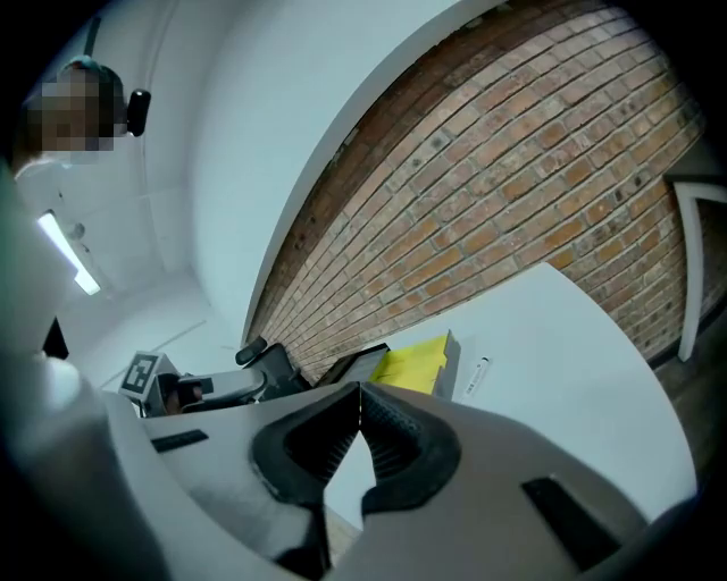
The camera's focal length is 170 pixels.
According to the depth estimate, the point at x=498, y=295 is 40.8 centimeters from the camera.
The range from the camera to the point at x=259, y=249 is 77.1 centimeters.
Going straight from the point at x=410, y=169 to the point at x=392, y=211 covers 14.3 centimeters.
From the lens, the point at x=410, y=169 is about 44.0 centimeters away.
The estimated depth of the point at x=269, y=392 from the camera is 127.9 centimeters.
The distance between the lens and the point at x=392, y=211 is 52.6 centimeters.
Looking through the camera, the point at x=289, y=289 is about 102.4 centimeters away.
